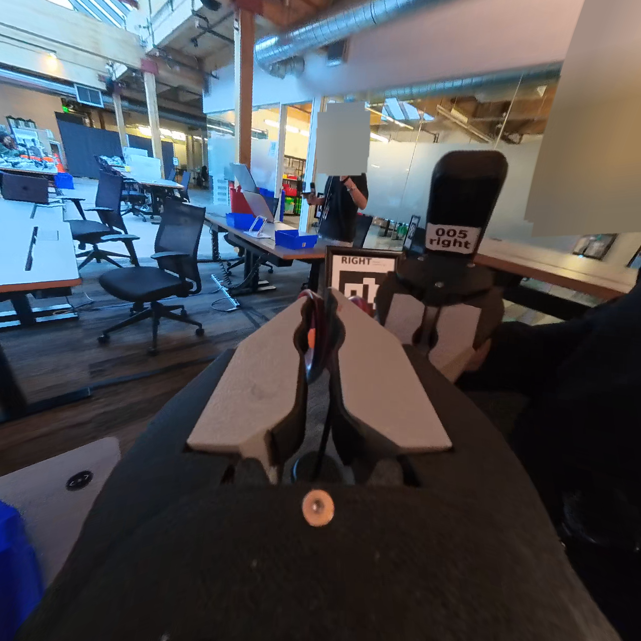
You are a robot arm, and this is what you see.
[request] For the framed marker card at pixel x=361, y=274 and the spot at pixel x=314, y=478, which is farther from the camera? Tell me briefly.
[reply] That's the spot at pixel x=314, y=478.
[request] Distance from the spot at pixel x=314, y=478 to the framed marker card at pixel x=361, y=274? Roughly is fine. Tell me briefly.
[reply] approx 101 centimetres
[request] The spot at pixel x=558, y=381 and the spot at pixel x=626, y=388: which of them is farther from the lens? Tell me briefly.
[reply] The spot at pixel x=558, y=381 lies farther out.
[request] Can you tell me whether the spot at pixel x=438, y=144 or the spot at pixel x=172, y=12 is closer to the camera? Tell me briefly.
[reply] The spot at pixel x=438, y=144, I think.
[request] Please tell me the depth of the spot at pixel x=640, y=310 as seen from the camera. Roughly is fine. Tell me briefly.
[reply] Somewhere near 25 centimetres.
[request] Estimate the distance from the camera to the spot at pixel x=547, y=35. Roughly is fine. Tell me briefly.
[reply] 222 centimetres or so.
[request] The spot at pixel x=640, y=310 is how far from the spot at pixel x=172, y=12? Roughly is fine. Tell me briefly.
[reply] I get 698 centimetres.
